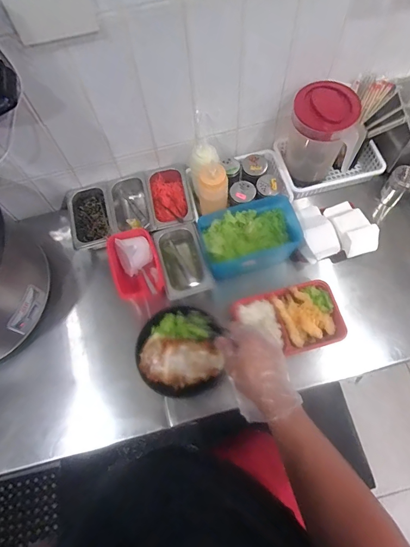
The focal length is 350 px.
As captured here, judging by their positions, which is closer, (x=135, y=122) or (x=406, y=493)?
(x=135, y=122)

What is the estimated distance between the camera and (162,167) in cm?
89.2

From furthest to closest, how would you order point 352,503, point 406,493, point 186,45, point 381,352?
point 406,493
point 381,352
point 186,45
point 352,503

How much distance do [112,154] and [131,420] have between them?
626 mm

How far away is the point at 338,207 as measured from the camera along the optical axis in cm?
85.2

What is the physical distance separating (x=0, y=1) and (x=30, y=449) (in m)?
0.81

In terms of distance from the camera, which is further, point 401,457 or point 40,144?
point 401,457

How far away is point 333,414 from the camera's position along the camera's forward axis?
4.868 feet

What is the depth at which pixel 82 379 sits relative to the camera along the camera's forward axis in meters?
0.82

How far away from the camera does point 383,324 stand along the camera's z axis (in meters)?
0.78

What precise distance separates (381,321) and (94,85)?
2.591ft

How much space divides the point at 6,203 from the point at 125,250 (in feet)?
1.19

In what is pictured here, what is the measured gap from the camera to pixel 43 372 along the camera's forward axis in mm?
842

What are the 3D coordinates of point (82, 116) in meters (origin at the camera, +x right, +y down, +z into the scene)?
(-0.265, -0.340, 0.753)

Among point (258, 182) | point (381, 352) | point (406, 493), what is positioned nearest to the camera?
point (381, 352)

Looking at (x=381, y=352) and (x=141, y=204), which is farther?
(x=141, y=204)

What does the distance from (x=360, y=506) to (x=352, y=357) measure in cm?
41.8

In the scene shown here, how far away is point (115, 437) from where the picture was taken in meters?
0.76

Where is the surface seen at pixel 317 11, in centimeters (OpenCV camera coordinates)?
(20.5, -47.9, 63.7)

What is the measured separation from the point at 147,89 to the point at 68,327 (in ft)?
1.91

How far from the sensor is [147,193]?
3.048ft

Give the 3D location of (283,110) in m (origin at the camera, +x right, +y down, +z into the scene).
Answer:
(0.194, -0.407, 0.868)

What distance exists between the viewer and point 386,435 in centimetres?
144.5
